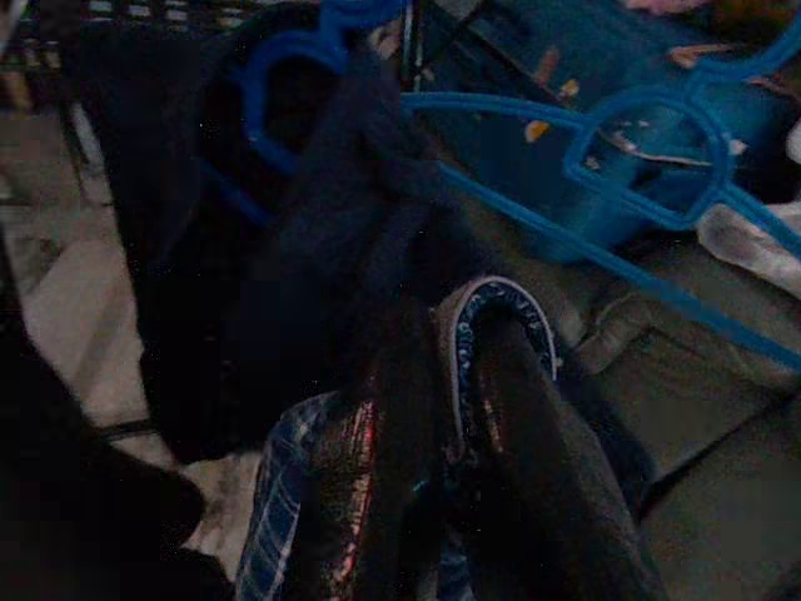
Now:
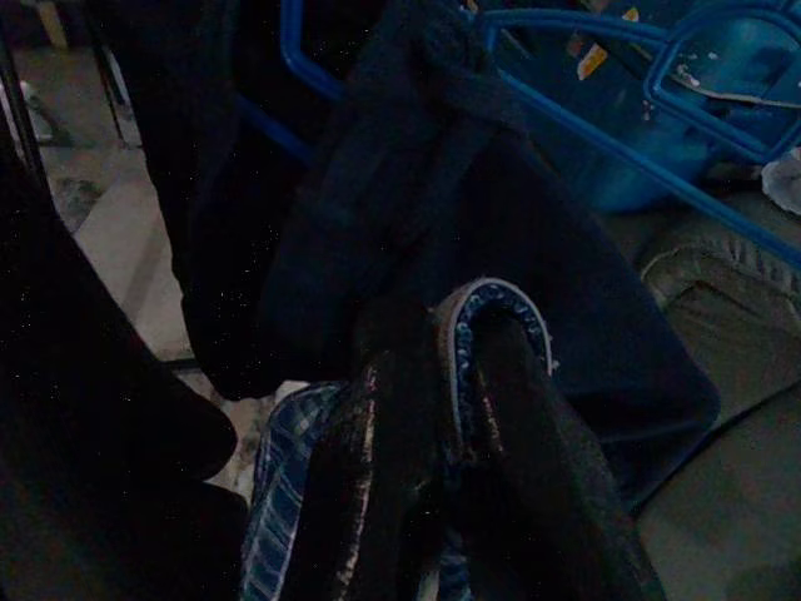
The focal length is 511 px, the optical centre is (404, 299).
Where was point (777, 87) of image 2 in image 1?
[703, 148]
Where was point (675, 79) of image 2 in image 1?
[612, 143]
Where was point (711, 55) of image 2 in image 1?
[641, 123]
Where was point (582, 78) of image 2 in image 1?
[531, 139]
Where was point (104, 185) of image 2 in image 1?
[64, 243]
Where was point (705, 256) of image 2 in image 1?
[652, 303]
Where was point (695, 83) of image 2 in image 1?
[631, 147]
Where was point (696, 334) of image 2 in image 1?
[650, 378]
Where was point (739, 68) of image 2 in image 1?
[668, 133]
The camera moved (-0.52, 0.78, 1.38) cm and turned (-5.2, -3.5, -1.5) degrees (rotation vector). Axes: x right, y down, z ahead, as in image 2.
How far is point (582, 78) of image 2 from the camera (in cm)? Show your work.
Match in image 1: (531, 139)
Lens distortion: small
Corrected for the turn = (531, 139) rotated by (5.2, 3.5, 1.5) degrees = (575, 87)
Parallax in y = 87 − 78 = 9 px, too small to triangulate
Depth by eye ≈ 62.3 cm
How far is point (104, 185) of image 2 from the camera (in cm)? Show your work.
Match in image 1: (64, 243)
Lens distortion: small
Corrected for the turn = (64, 243) rotated by (5.2, 3.5, 1.5) degrees = (105, 190)
Parallax in y = 190 − 185 = 5 px, too small to triangulate
Depth by eye ≈ 100.1 cm
